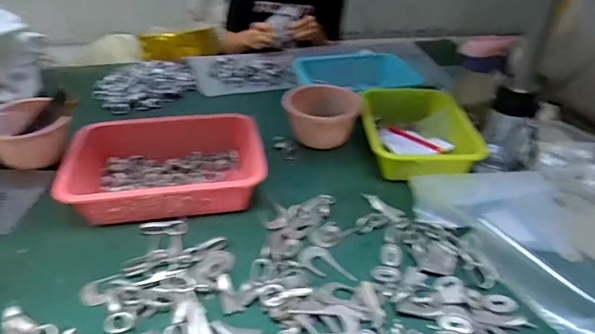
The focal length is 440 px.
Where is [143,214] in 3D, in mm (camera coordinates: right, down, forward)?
(-243, 75, 697)

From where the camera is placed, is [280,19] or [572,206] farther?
[280,19]

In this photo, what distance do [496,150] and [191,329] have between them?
62.0cm

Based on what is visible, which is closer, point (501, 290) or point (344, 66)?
point (501, 290)

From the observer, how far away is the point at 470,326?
54.0cm

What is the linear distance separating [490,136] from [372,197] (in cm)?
28.5

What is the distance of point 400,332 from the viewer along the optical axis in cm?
52.7

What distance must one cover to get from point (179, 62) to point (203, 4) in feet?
3.07

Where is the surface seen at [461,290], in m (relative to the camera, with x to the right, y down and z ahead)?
(0.219, 0.164, 0.587)

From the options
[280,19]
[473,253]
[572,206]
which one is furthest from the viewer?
[280,19]

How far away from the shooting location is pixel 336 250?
648mm

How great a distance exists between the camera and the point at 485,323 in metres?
0.55

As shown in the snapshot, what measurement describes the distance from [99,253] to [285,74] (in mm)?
675

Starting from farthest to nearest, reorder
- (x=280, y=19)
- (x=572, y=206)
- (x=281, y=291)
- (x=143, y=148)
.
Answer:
(x=280, y=19)
(x=143, y=148)
(x=572, y=206)
(x=281, y=291)

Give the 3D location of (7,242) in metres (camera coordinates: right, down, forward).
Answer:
(-0.432, 0.113, 0.658)

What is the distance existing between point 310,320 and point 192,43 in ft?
4.76

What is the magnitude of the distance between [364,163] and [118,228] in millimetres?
468

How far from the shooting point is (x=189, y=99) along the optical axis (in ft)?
3.48

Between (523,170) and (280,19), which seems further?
(280,19)

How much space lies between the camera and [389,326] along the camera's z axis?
537 millimetres

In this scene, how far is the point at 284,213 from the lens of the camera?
2.317ft

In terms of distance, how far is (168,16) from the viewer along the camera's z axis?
208.4 cm

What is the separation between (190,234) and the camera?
0.67 m
